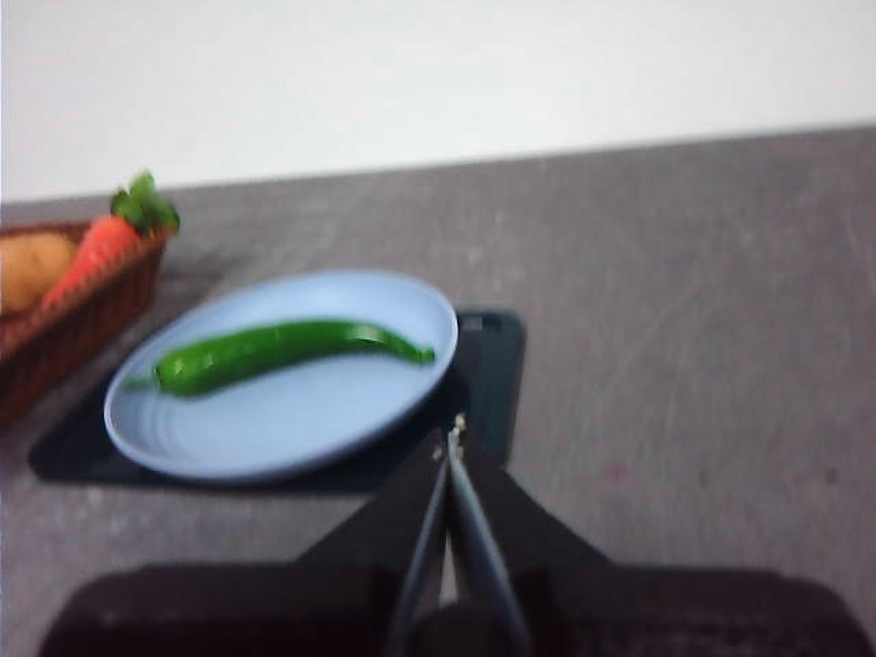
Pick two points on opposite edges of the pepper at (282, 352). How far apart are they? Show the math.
Real size ≈ 14.6 cm
Opposite edges: (154, 371), (403, 336)
Size in pixels = √((403 - 154)² + (371 - 336)²) = 251 px
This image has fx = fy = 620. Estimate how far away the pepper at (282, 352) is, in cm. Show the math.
Distance from the camera = focal length · real size / size in pixels = 620 · 14.6 / 251 = 36.1 cm
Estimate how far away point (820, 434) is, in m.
0.289
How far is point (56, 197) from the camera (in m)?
0.817
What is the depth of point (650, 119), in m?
0.687
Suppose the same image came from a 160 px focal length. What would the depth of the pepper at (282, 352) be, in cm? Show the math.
Distance from the camera = focal length · real size / size in pixels = 160 · 14.6 / 251 = 9.3 cm
